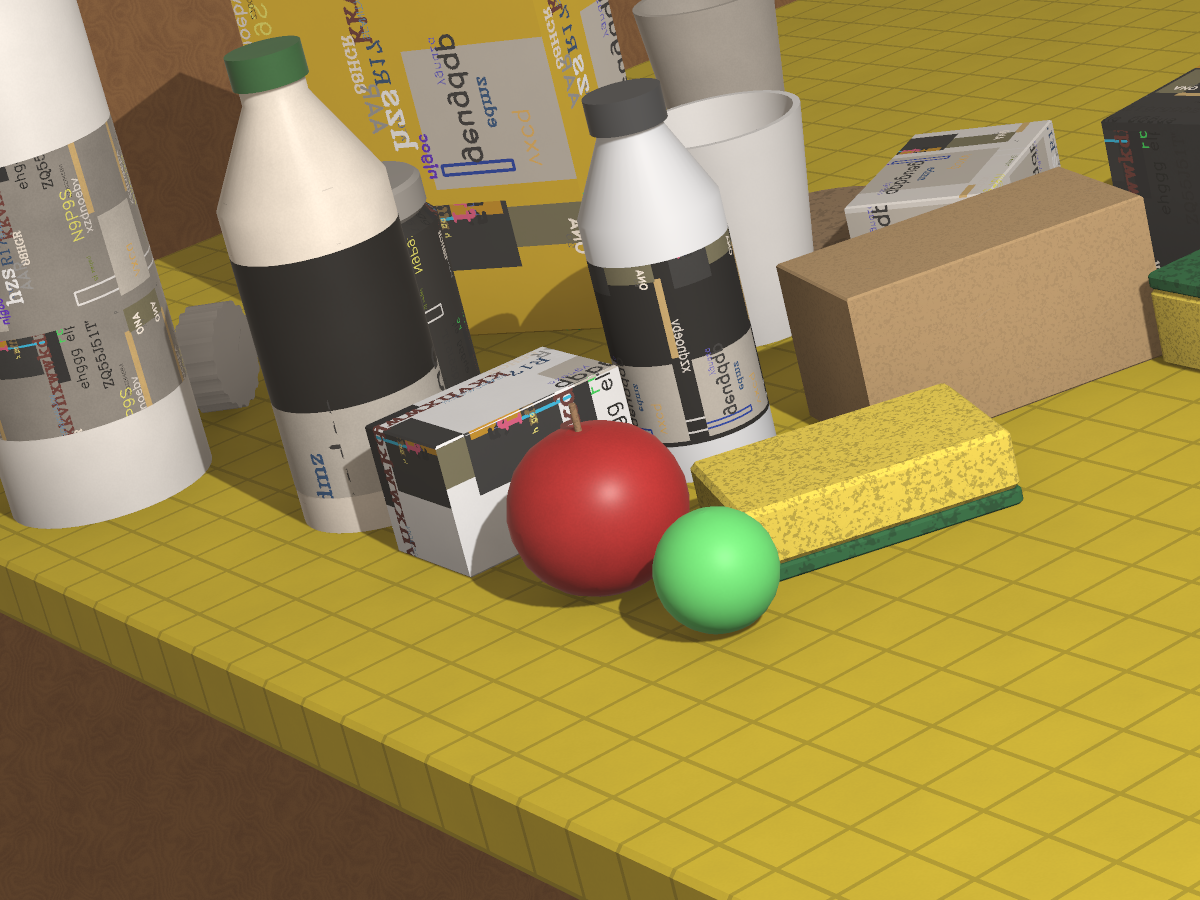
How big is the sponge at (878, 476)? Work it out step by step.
Physical span ≈ 9.5 cm
Opposite edges: (752, 516), (1009, 435)
Span in pixels = √((1009 - 752)² + (516 - 435)²) = 269 px
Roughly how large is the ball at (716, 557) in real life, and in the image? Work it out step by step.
Physical span ≈ 4.2 cm
Opposite edges: (716, 506), (716, 633)
Span in pixels = 633 - 506 = 127 px
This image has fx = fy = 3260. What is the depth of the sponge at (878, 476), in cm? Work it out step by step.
Depth = focal length · physical span / span in pixels = 3260 · 9.5 / 269 = 115.1 cm
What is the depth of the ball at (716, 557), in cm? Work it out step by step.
Depth = focal length · physical span / span in pixels = 3260 · 4.2 / 127 = 107.8 cm
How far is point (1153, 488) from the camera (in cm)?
112.4
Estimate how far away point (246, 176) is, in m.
1.230
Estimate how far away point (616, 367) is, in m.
1.216
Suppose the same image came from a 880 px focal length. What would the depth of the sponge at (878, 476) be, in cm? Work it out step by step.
Depth = focal length · physical span / span in pixels = 880 · 9.5 / 269 = 31.1 cm
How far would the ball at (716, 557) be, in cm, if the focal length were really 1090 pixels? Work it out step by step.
Depth = focal length · physical span / span in pixels = 1090 · 4.2 / 127 = 36.0 cm
